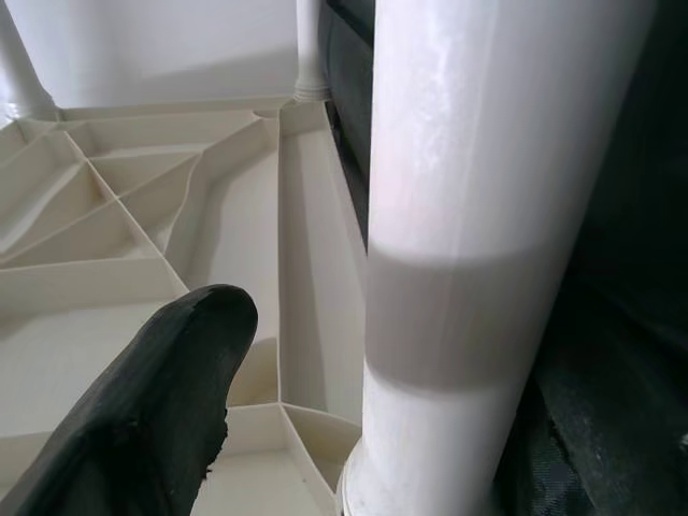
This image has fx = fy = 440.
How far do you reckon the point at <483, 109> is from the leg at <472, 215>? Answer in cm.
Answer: about 1.4 centimetres
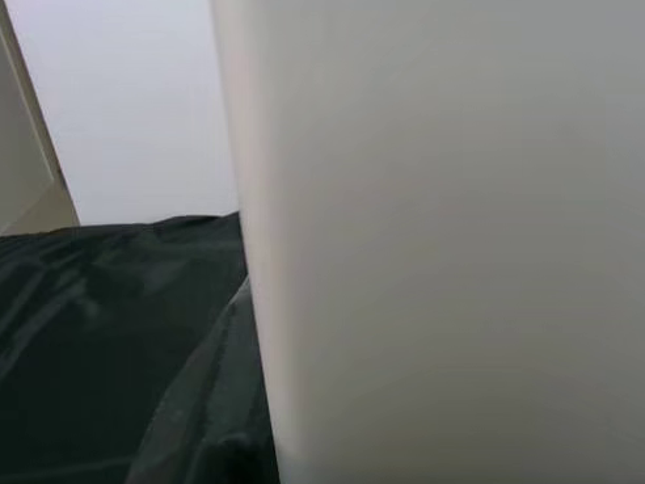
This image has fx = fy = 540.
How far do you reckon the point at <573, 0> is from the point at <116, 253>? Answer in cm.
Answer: about 54.4 centimetres
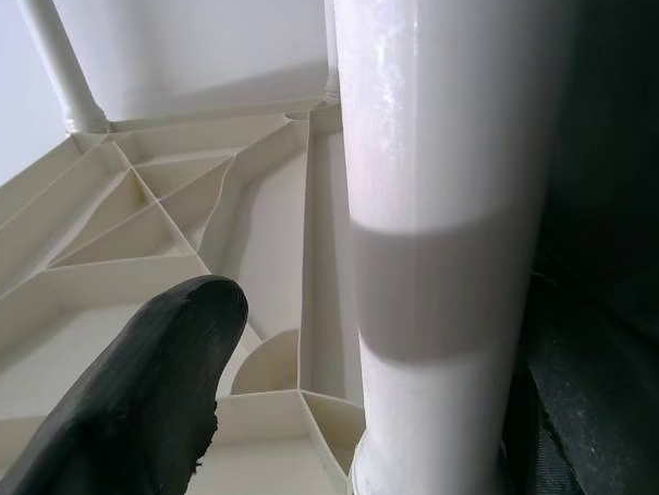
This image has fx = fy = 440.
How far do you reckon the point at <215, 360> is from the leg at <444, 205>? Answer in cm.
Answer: about 5.2 centimetres
